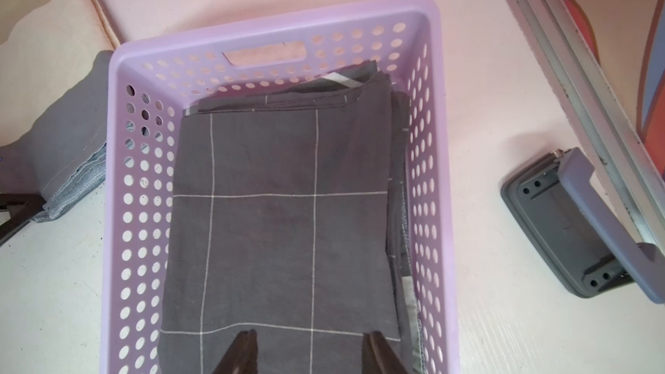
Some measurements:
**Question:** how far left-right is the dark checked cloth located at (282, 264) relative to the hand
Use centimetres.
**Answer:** 3.1 cm to the left

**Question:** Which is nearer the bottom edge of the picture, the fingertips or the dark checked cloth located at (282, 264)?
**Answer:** the fingertips

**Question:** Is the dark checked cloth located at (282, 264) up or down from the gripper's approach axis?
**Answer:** down

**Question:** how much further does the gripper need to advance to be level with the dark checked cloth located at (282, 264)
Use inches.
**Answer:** 4.3 in

